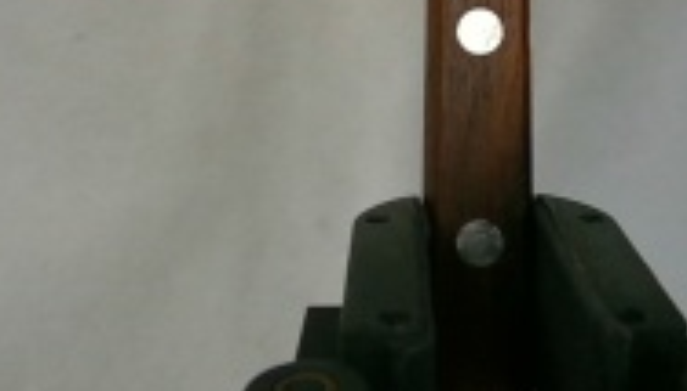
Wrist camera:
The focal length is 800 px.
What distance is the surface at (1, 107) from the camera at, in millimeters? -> 149 mm, roughly.
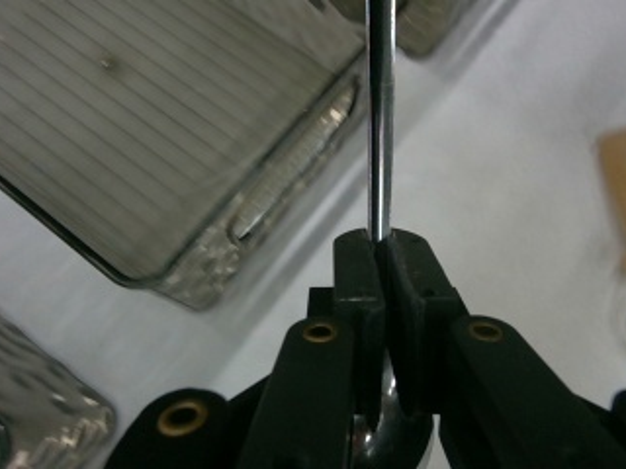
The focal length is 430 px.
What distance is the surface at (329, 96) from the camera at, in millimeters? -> 236 mm, roughly.
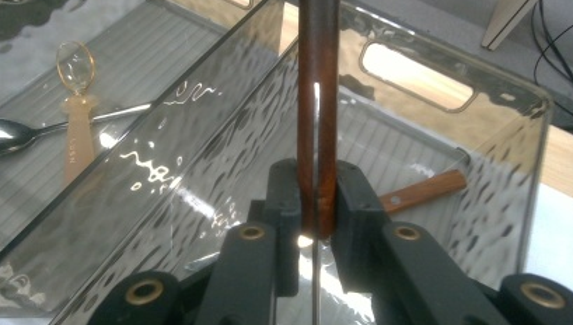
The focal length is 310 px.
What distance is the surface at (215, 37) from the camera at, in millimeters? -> 285 mm, roughly.
